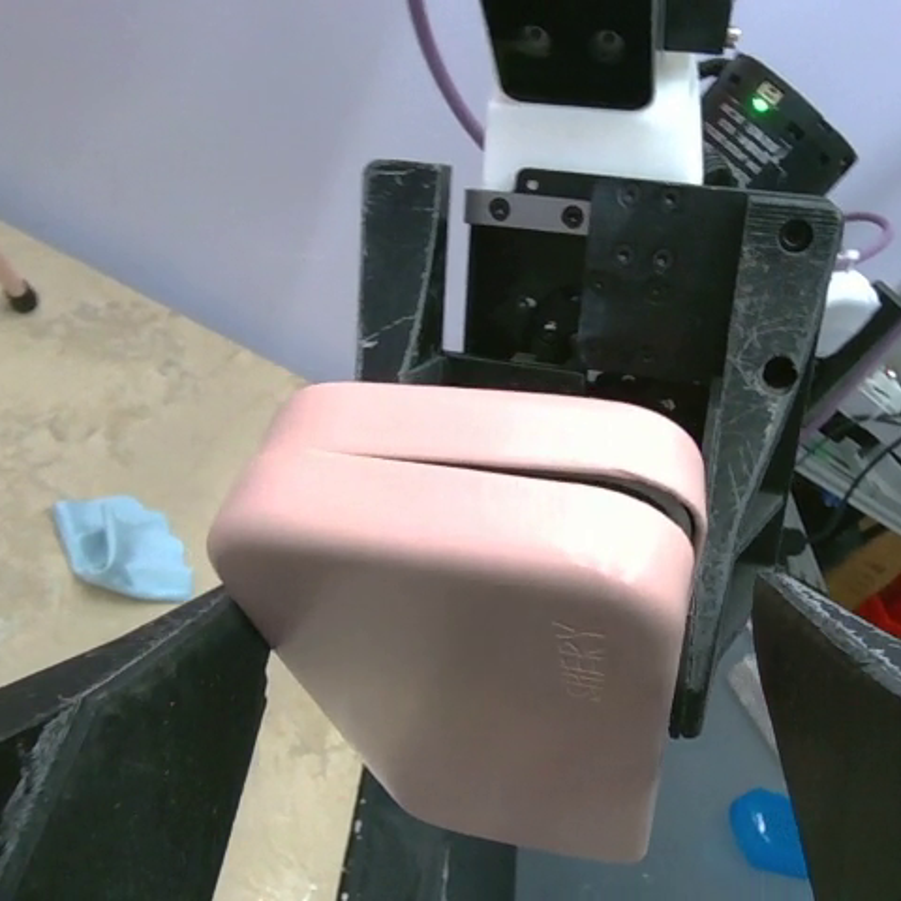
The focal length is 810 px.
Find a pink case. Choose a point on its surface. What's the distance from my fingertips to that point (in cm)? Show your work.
Where the fingertips would meet: pixel (513, 590), depth ≈ 14.8 cm
Pink case: pixel (458, 526), depth ≈ 10.1 cm
Ahead = object depth - fingertip depth = 10.1 - 14.8 = -4.7 cm
Right of the fingertips ≈ -0.4 cm
Down from the fingertips ≈ -1.6 cm
Total distance = √(ahead² + right² + down²) = √((-4.7)² + (-0.4)² + (-1.6)²) = 5.0 cm
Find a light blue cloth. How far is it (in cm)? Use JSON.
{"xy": [121, 545], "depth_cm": 51.8}
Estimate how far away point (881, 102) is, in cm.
65.4
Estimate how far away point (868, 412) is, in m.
0.826
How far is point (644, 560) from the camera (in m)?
0.099
